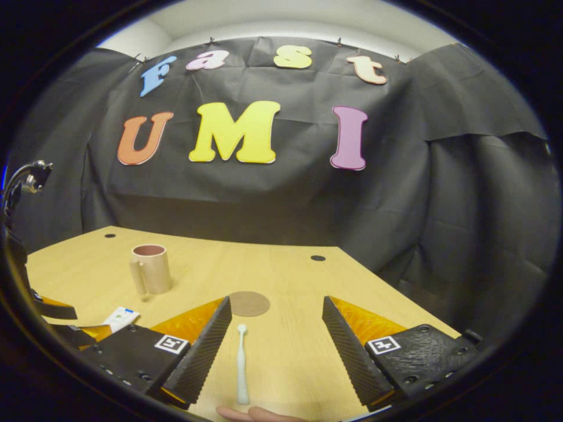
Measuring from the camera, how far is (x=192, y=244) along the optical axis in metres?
0.63

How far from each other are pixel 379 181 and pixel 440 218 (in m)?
0.34

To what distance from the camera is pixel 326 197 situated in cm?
72.3

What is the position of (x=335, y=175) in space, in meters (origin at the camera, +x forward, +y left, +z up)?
(0.707, -0.213, 0.159)

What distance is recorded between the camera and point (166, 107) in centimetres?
68.9

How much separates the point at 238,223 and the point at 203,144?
410mm

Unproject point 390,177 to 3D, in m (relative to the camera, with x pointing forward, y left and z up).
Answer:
(0.690, -0.462, 0.162)

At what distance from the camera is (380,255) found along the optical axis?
718 millimetres

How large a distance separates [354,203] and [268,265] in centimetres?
44.3

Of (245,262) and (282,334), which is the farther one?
(245,262)

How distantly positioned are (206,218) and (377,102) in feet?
3.19

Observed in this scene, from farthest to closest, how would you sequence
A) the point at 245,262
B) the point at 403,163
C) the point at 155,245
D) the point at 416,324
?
the point at 403,163 → the point at 245,262 → the point at 155,245 → the point at 416,324

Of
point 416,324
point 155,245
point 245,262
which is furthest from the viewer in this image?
point 245,262

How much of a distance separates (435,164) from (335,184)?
1.644 ft

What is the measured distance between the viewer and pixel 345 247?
29.42 inches

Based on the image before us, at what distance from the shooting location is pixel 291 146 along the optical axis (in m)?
0.70

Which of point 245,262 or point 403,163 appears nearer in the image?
point 245,262

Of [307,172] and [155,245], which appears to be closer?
[155,245]

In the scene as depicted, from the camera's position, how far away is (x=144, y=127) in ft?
2.25

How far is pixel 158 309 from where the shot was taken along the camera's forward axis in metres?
0.24

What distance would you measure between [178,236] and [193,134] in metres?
0.51

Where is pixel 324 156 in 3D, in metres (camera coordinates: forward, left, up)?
(0.697, -0.168, 0.241)

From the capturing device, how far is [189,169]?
0.70 meters
